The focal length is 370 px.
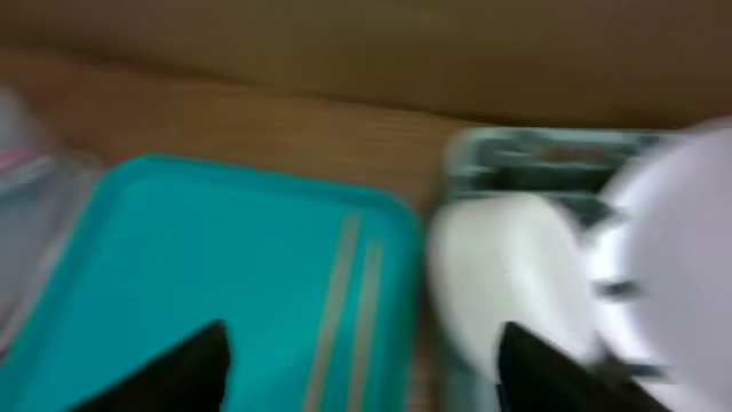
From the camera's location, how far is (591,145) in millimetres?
286

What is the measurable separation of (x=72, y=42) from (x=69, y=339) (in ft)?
1.084

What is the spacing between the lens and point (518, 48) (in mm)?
319

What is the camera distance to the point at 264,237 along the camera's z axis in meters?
0.341

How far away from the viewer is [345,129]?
15.44 inches

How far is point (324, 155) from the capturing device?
379 millimetres

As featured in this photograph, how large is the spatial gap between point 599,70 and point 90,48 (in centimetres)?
53.5

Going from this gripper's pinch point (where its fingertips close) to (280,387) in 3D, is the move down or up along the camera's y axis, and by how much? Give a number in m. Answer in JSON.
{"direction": "down", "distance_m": 0.109}

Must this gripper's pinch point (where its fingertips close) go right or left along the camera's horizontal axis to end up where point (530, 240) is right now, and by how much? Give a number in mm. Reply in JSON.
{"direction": "right", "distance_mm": 94}

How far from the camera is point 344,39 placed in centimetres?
34.5

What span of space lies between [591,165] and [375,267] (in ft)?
0.646

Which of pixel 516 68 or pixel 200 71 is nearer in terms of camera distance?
pixel 516 68

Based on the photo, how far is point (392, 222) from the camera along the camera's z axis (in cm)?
34.9

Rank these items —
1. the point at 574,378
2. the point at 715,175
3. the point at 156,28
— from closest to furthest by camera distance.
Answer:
1. the point at 574,378
2. the point at 715,175
3. the point at 156,28

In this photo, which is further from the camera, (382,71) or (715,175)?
(382,71)

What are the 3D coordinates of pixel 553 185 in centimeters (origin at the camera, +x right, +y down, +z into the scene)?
(16.0, -1.6, 31.2)

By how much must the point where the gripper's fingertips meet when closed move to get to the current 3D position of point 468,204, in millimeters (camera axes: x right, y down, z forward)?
(66, -35, 136)

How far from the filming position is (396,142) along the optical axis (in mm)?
387

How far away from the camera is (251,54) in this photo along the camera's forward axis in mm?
385

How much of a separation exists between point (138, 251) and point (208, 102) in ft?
0.566

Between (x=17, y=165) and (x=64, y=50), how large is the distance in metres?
0.219

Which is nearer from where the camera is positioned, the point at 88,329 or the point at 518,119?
the point at 88,329

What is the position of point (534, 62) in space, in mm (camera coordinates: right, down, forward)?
(154, -127, 330)

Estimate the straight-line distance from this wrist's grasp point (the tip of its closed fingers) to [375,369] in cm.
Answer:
22.5

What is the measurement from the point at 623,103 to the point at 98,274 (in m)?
0.511

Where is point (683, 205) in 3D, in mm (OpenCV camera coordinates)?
(246, 1, 282)

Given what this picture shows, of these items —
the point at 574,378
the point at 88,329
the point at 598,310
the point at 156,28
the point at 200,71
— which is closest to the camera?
the point at 574,378
